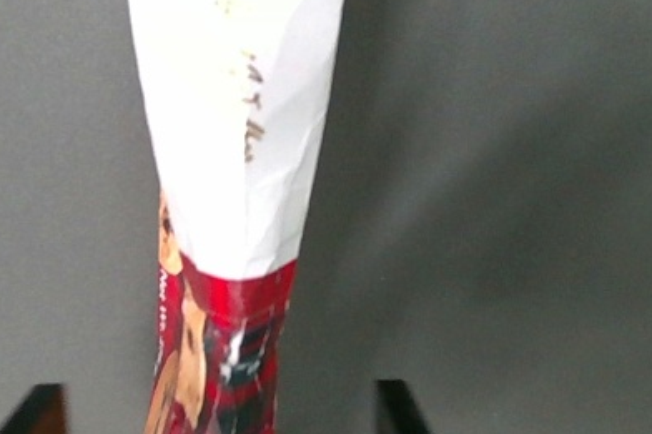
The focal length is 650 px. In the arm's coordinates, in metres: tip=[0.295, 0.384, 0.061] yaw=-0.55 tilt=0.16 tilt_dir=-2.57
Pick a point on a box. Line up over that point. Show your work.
Box: pixel (232, 110)
Going straight down, the gripper lands at: (214, 393)
Offset right in the picture ~ 0.010 m
Offset up in the picture ~ 0.079 m
Picture right, in the arm's axes = (cos(yaw), sin(yaw)) = (cos(-0.55), sin(-0.55)) = (0.853, -0.523)
Picture up, in the arm's axes = (-sin(yaw), cos(yaw)) = (0.523, 0.853)
Move = offset right * picture right + offset up * picture up = 0.010 * (0.853, -0.523) + 0.079 * (0.523, 0.853) = (0.050, 0.062) m
Goal = tip + move = (0.295, 0.384) + (0.050, 0.062) = (0.345, 0.446) m
Distance to move = sqrt(0.050**2 + 0.062**2) = 0.080 m
Already lined up (within 0.02 m)? 0.080 >= 0.02, so no
